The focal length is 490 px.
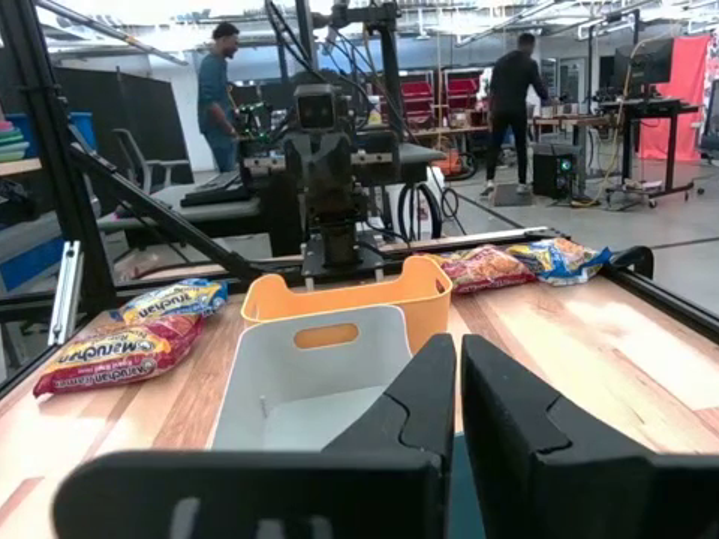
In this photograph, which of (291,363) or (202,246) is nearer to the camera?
(291,363)

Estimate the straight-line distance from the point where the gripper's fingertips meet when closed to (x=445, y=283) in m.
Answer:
0.408

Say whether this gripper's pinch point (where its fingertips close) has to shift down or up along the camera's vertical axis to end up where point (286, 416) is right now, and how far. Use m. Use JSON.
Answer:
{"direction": "down", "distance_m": 0.116}

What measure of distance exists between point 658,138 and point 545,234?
502.8cm

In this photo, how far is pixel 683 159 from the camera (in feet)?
16.197

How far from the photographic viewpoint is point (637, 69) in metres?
3.911

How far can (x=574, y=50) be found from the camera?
4.703m

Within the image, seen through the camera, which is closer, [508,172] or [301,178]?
[301,178]

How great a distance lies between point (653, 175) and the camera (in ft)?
15.743

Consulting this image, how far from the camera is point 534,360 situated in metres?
0.487

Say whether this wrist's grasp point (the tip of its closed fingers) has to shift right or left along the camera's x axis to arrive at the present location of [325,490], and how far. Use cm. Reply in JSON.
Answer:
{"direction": "left", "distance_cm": 2.4}

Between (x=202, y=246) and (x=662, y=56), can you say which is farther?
(x=662, y=56)

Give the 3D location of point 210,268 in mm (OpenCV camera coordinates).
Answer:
(-263, -1, 892)

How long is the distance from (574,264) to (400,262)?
27.9cm

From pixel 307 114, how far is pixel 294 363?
0.302m

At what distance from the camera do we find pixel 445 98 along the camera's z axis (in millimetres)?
4834

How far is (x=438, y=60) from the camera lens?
4704 millimetres

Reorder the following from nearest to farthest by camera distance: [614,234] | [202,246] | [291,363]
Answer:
[291,363] → [202,246] → [614,234]

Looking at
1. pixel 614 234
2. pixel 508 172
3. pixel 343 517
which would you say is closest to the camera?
pixel 343 517

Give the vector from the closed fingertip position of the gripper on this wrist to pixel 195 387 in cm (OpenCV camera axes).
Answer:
(-19.2, 10.5, 41.8)

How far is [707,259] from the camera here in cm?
319.0

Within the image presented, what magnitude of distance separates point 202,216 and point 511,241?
0.913 m

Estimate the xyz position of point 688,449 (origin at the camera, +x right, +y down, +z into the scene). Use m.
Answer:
(0.246, 0.135, 0.335)

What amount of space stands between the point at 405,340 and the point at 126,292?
56.2 centimetres

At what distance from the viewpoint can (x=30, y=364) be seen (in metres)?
0.621

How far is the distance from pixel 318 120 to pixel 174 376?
0.338 meters

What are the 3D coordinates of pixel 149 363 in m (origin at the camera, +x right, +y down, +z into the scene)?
(-0.221, 0.099, 0.534)
